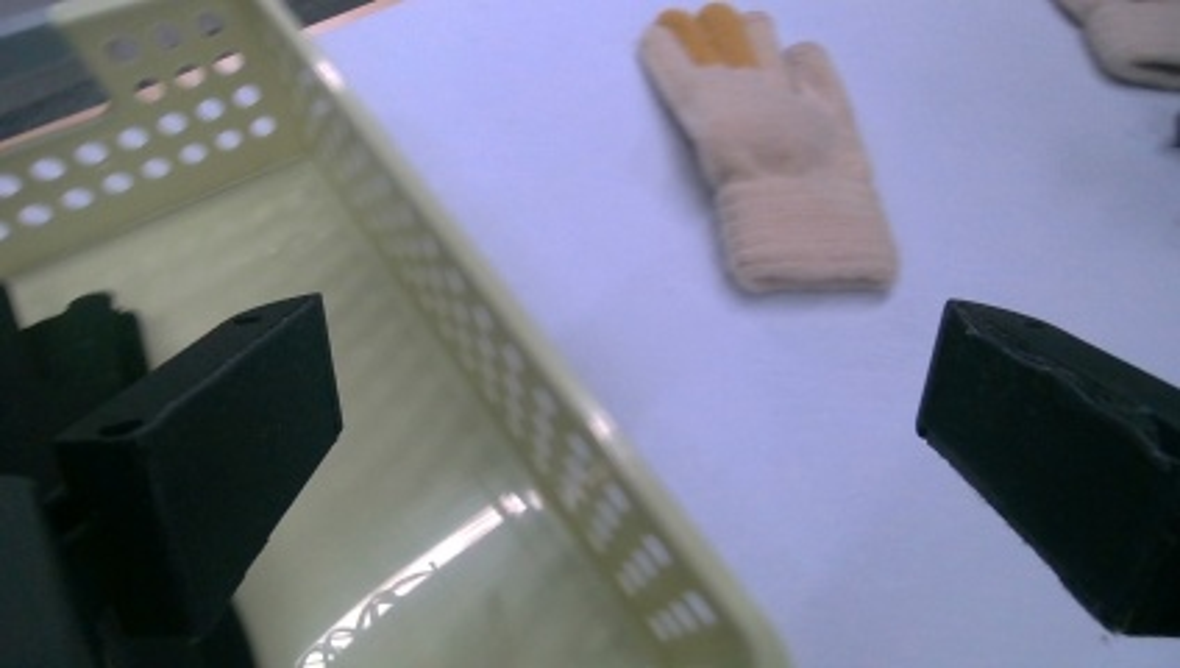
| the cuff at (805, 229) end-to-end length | 7.4 centimeters |
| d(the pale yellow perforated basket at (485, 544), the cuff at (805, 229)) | 18.0 centimeters |
